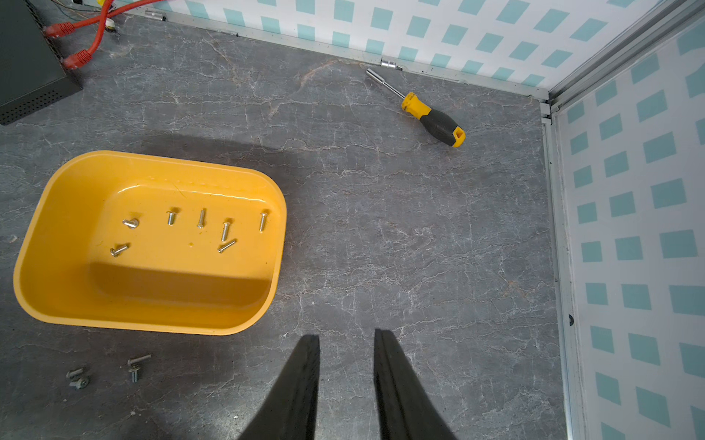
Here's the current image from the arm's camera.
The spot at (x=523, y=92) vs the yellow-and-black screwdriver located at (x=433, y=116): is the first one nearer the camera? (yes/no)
No

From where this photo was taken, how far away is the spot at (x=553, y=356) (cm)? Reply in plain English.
From the viewpoint of this photo, the spot at (x=553, y=356) is 35cm away.

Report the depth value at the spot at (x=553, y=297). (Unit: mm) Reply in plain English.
Relative to the camera, the spot at (x=553, y=297) sits at a depth of 369mm.

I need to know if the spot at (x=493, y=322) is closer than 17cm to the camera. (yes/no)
No

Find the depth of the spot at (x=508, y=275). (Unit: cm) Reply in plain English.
The spot at (x=508, y=275) appears at a camera distance of 37cm.

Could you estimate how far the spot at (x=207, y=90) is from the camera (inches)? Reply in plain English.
From where the picture was taken, the spot at (x=207, y=90) is about 15in away.

